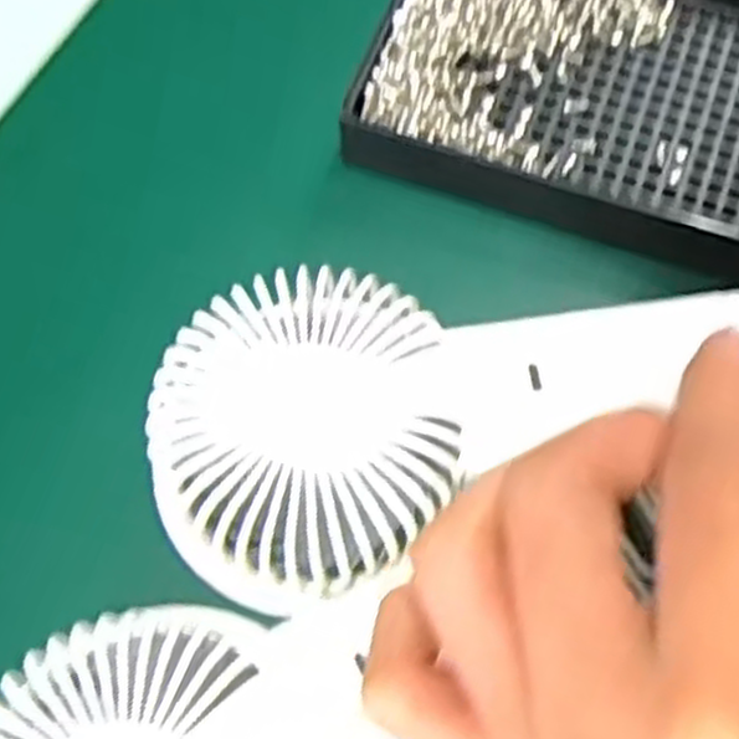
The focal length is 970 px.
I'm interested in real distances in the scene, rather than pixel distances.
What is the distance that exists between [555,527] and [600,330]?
3.89 inches

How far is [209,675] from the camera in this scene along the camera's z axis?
0.22 metres

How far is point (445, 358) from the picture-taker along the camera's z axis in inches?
9.61

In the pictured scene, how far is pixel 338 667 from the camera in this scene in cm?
22.2

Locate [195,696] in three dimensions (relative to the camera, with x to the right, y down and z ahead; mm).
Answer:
(-39, 74, 218)

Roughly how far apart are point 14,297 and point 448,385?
0.16 metres

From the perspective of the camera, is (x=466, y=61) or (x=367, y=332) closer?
(x=367, y=332)

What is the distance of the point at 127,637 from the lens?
240 millimetres

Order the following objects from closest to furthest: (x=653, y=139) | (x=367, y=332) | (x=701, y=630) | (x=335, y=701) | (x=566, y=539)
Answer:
1. (x=701, y=630)
2. (x=566, y=539)
3. (x=335, y=701)
4. (x=367, y=332)
5. (x=653, y=139)

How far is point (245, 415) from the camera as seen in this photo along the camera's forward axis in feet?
0.79

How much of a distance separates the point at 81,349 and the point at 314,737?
6.52 inches

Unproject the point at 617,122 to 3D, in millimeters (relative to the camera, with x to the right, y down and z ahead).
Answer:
(75, -74, 294)

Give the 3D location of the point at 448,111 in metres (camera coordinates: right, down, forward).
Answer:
(0.024, -0.077, 0.296)

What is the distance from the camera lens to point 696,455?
0.557ft

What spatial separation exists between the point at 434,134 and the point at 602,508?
0.16 meters

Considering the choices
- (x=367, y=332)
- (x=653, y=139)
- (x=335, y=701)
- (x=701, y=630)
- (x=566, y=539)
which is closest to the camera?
(x=701, y=630)

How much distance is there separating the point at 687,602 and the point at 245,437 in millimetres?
124

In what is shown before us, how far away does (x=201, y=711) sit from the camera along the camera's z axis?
8.42 inches

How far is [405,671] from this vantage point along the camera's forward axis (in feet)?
0.62

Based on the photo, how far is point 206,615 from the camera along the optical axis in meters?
0.25

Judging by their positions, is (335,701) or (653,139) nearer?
(335,701)

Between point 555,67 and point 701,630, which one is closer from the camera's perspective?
point 701,630

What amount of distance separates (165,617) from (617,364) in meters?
0.13
